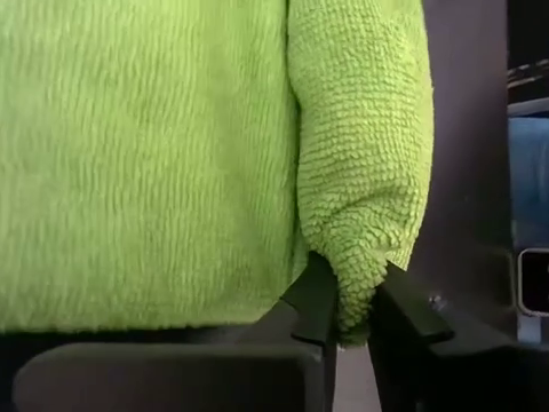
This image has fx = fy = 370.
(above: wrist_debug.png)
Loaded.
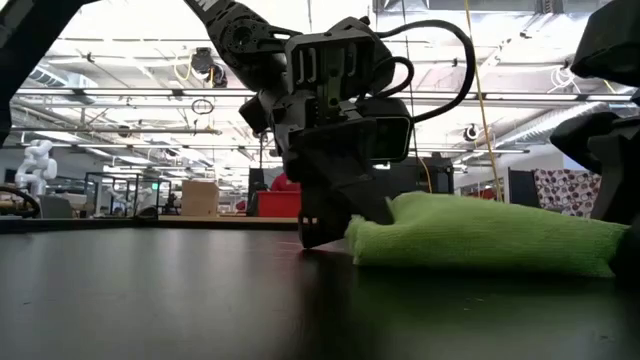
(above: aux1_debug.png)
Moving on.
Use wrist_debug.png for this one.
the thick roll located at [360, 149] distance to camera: 10.4 centimeters.
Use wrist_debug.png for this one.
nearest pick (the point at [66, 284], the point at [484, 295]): The point at [66, 284].
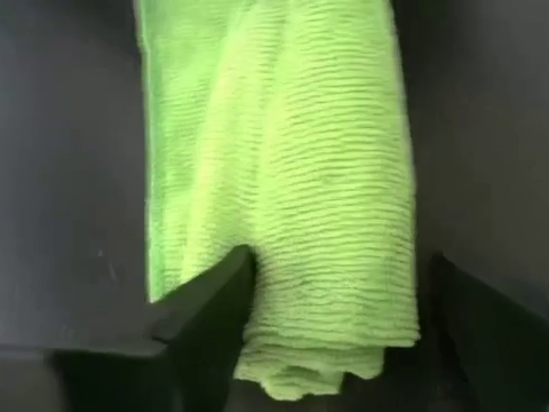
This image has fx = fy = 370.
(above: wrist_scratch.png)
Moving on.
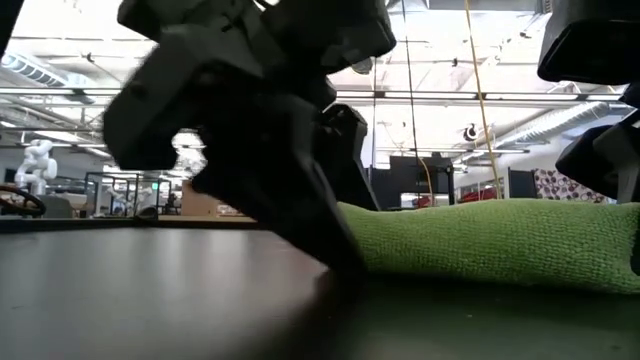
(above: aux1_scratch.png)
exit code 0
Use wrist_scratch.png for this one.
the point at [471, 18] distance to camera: 12.6 centimeters.
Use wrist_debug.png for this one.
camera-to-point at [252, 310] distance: 12.1 centimeters.
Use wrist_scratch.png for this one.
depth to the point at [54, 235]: 15.3 centimeters.
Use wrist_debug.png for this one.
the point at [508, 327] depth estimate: 23.8 centimeters.
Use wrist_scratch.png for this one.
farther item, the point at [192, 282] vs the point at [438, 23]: The point at [438, 23].
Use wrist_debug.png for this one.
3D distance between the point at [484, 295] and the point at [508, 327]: 3.8 centimeters.
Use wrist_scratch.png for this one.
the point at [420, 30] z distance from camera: 12.9 centimeters.
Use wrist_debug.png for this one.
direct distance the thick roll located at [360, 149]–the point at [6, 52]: 8.6 centimeters.
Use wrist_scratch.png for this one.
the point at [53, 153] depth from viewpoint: 16.2 centimeters.
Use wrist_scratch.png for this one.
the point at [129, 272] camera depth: 13.9 centimeters.
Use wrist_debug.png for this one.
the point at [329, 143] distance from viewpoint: 10.8 centimeters.
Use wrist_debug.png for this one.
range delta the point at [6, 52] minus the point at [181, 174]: -2.1 centimeters.
